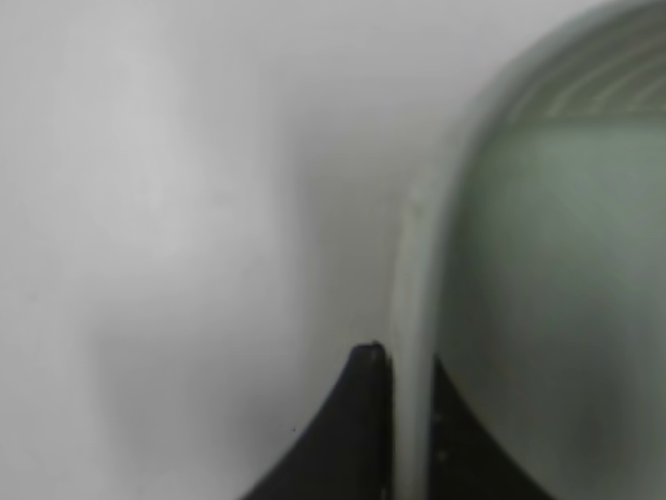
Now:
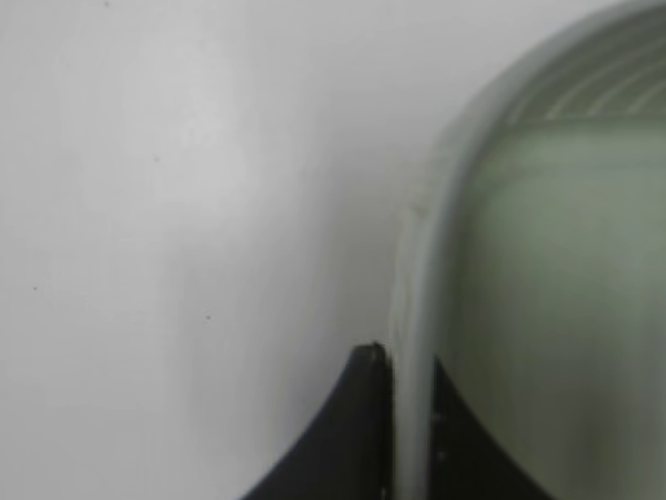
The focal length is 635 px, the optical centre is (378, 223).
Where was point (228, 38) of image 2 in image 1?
[152, 114]
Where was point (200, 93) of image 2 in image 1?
[118, 195]
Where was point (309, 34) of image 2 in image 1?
[266, 99]
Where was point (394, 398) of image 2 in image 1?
on the gripper
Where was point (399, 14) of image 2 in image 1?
[391, 61]
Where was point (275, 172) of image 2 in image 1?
[235, 291]
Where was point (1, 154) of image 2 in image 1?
out of view
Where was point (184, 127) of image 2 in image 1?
[101, 243]
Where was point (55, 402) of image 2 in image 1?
out of view
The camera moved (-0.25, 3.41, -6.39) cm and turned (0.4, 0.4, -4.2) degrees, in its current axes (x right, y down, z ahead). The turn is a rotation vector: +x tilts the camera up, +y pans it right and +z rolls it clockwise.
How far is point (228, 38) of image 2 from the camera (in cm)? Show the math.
In image 1: (152, 114)
Lens distortion: small
With the camera's turn undone = (152, 114) rotated by (-0.4, -0.4, 4.2) degrees = (156, 102)
Parallax in x = 156 - 228 = -72 px
Pixels from centre = 156 - 378 = -222 px
Depth = (focal length · move right - pixels from centre · move ahead) / parallax = (635 · (-0.25) - (-222) · (-6.39)) / (-72) = (-158.75 - 1418.58) / (-72) = -1577.33 / (-72) = 21.9 cm
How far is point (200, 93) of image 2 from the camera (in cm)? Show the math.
In image 1: (118, 195)
Lens distortion: small
With the camera's turn undone = (118, 195) rotated by (-0.4, -0.4, 4.2) degrees = (116, 180)
Parallax in y = 180 - 93 = 87 px
Pixels from centre = 180 - 223 = -43 px
Depth = (focal length · move down - pixels from centre · move ahead) / parallax = (635 · 3.41 - (-43) · (-6.39)) / 87 = (2165.35 - 274.77) / 87 = 1890.58 / 87 = 21.7 cm
